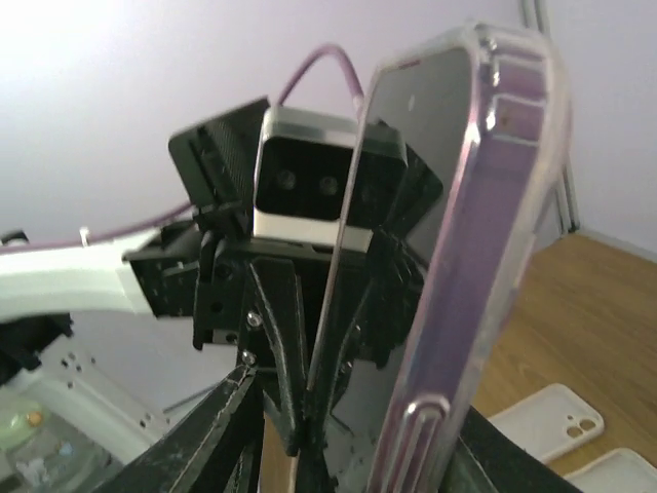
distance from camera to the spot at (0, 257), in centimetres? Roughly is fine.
34 centimetres.
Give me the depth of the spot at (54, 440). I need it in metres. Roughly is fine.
0.68 metres.
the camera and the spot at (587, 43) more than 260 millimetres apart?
Yes.
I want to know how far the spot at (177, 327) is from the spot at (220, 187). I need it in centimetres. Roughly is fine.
58 centimetres.
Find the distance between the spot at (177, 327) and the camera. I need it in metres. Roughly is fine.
0.76 metres.
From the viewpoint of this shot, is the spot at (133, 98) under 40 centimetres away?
No.
